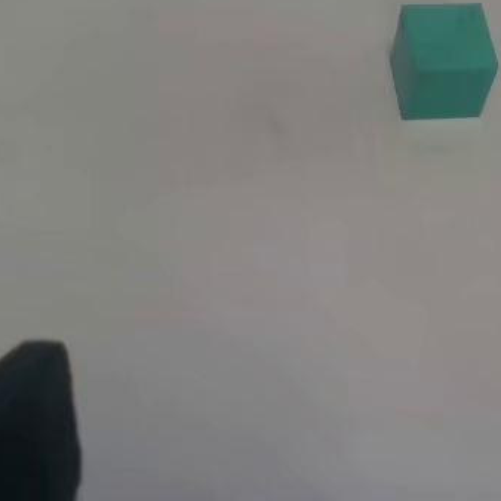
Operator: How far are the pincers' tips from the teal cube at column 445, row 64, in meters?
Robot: 0.286 m
